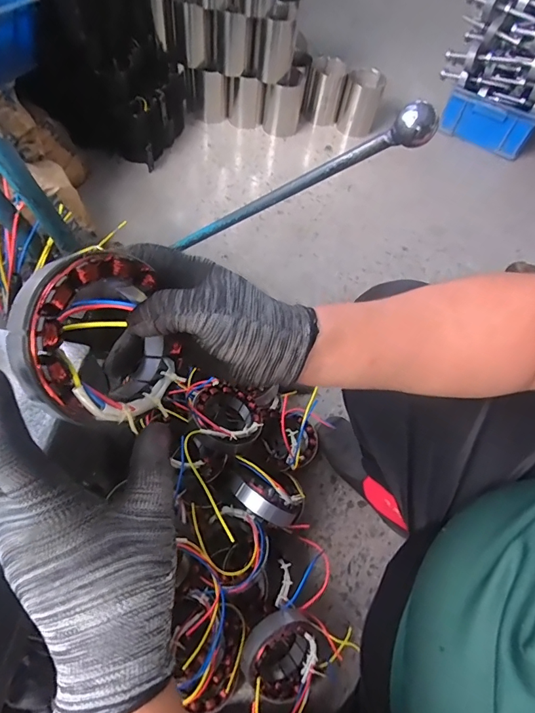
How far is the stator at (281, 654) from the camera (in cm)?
62.2
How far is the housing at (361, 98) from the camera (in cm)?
138.8
